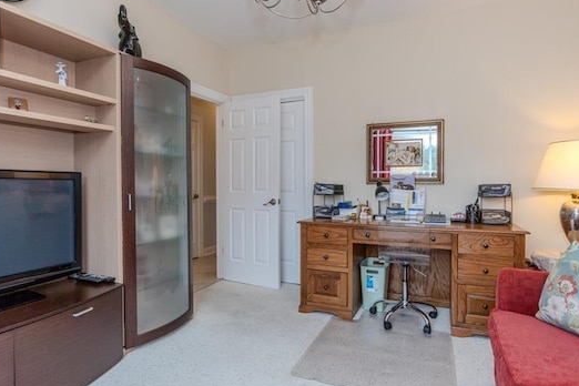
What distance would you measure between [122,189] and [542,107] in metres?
3.25

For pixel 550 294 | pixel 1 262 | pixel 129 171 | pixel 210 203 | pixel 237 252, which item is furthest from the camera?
pixel 210 203

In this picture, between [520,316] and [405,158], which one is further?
[405,158]

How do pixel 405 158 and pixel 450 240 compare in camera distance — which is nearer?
pixel 450 240

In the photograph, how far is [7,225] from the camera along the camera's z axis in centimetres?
183

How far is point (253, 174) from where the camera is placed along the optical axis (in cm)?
357

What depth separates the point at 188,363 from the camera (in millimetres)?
2101

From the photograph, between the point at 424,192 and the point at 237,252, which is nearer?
the point at 424,192

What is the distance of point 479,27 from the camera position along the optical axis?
2.70 metres

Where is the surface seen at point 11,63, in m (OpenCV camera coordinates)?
(-1.62, -0.76, 1.97)

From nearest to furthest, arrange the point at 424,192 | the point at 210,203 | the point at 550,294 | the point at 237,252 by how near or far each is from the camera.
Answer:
the point at 550,294, the point at 424,192, the point at 237,252, the point at 210,203

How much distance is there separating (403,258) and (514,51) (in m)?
1.98

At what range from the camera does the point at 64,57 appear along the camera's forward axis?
2.21 metres

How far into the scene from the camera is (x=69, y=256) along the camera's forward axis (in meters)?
2.12

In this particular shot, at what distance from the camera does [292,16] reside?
2.90 metres

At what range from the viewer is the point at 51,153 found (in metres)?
2.18

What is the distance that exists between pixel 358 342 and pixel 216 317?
1.18m

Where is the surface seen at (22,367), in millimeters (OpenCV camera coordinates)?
(-1234, 809, 1611)

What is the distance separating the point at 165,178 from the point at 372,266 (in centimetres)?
184

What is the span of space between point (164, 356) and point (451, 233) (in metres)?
2.15

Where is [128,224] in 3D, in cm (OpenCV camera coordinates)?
(-104, 20, 219)

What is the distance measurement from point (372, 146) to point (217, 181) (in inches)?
71.0

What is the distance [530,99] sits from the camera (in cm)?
257
